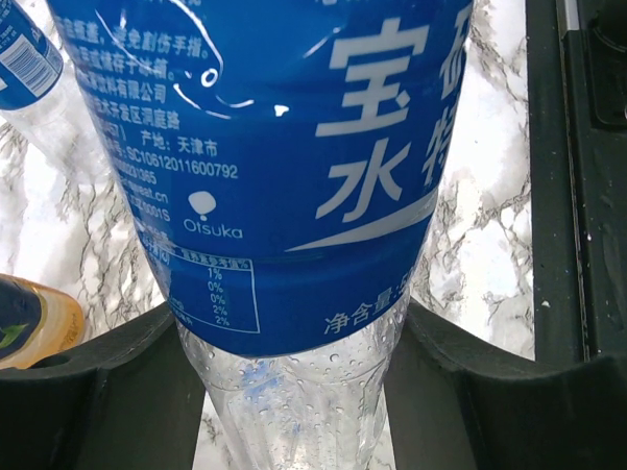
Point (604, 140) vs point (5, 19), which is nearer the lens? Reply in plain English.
Point (5, 19).
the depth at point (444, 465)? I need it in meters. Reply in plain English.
0.074 m or so.
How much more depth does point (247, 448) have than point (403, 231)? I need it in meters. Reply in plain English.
The gap is 0.053 m.
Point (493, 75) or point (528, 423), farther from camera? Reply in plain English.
Point (493, 75).
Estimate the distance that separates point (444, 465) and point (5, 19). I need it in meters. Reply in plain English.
It comes to 0.311 m.
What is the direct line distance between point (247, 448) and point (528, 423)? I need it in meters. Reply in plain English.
About 0.094 m, straight-line.
